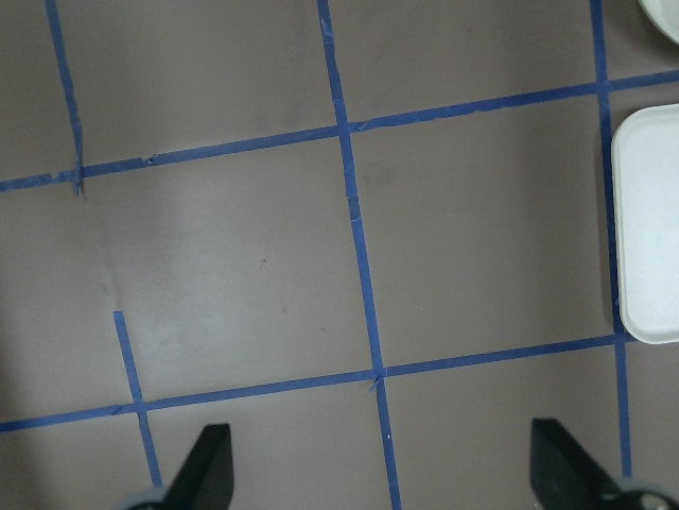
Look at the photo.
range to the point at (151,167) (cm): 46.2
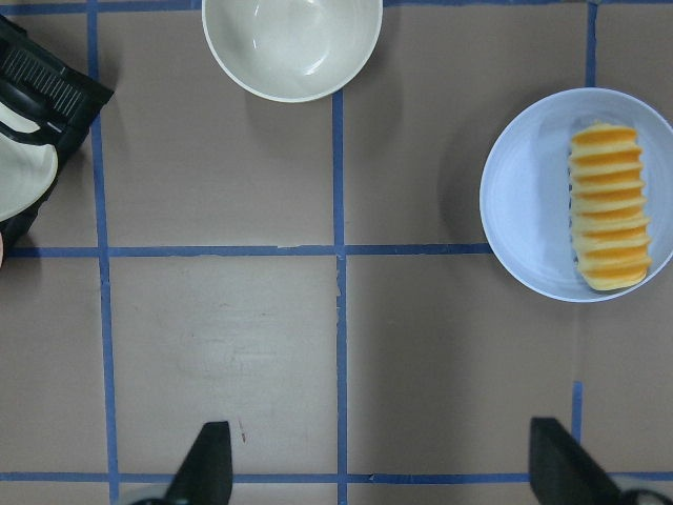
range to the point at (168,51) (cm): 47.3
